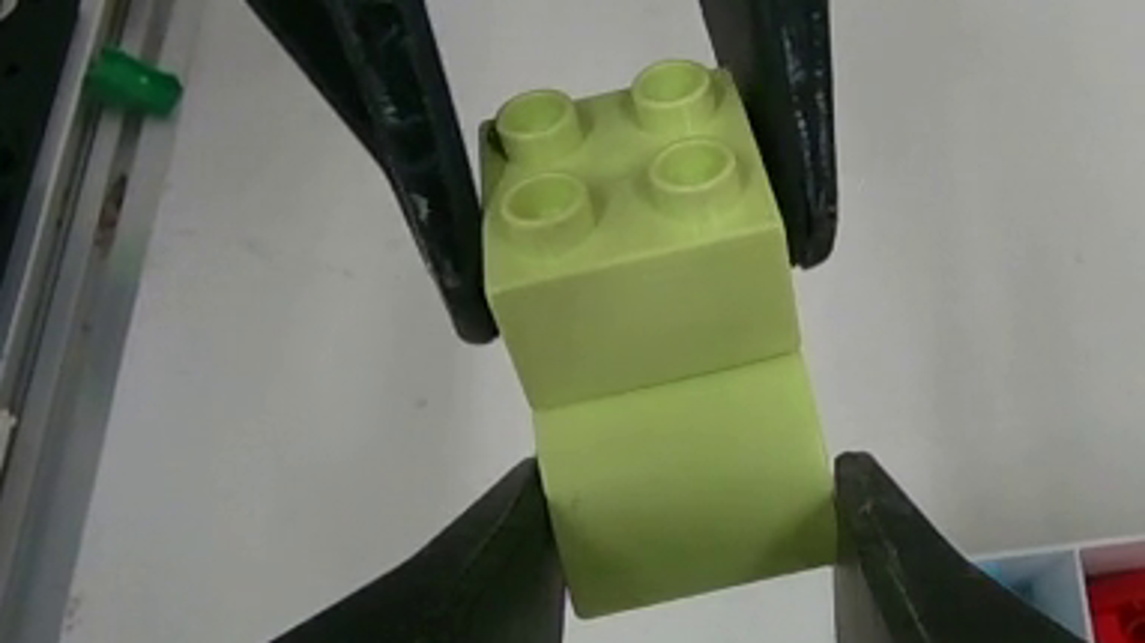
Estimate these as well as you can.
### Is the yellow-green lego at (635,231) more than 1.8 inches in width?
No.

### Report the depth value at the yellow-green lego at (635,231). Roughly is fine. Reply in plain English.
The depth at the yellow-green lego at (635,231) is 5 inches.

